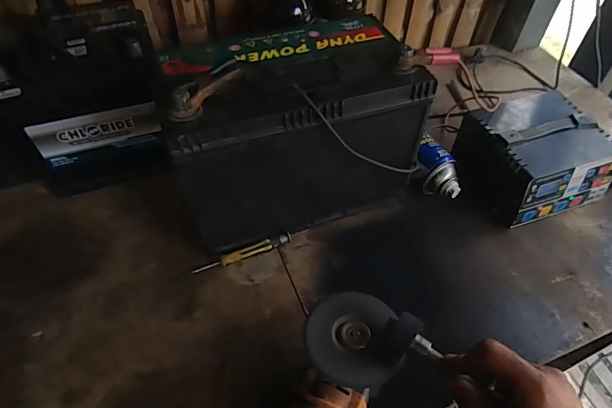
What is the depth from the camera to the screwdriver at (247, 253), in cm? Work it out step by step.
Opposite edges: (192, 273), (291, 236)
Physical size across the line of sight ≈ 14.0 cm
Size in pixels = √((291 − 192)² + (273 − 236)²) = 106 px
Focal length ≈ 400 px
Depth = focal length × physical size ÷ size in pixels = 400 × 14.0 ÷ 106 = 52.8 cm
